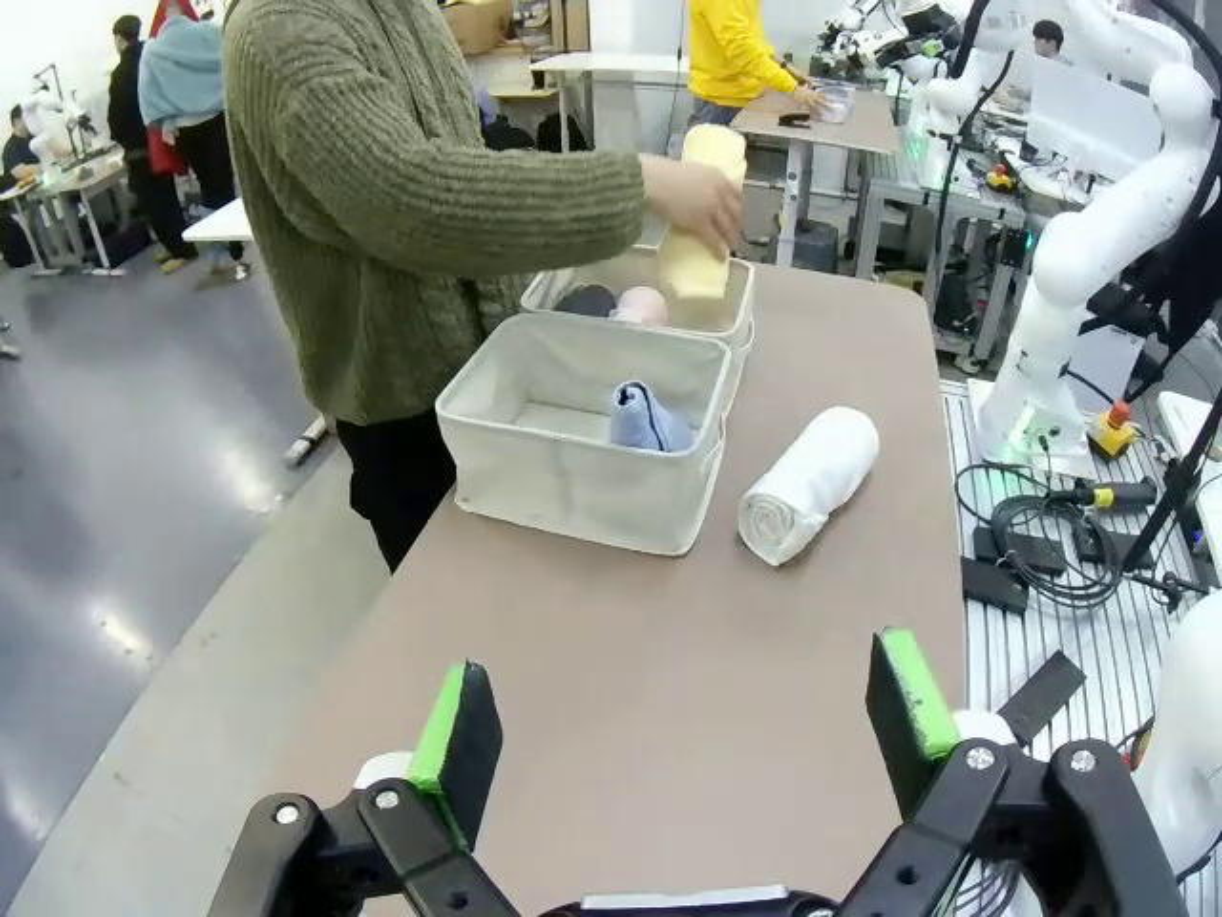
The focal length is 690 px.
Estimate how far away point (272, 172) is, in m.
0.596
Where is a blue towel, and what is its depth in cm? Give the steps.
Pixel: (642, 425)
Edge pixels: (650, 450), (655, 399)
Size in pixels = sqrt((655 - 650)**2 + (450 - 399)**2) = 51 px
Physical size ~ 4.9 cm
Distance = focal length * physical size / size in pixels = 690 * 4.9 / 51 = 66.3 cm
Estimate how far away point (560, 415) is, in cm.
89.8
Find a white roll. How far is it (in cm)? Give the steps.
Pixel: (825, 467)
Edge pixels: (781, 457), (836, 507)
Size in pixels = sqrt((836 - 781)**2 + (507 - 457)**2) = 74 px
Physical size ~ 8.1 cm
Distance = focal length * physical size / size in pixels = 690 * 8.1 / 74 = 75.5 cm
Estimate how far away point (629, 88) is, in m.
3.545
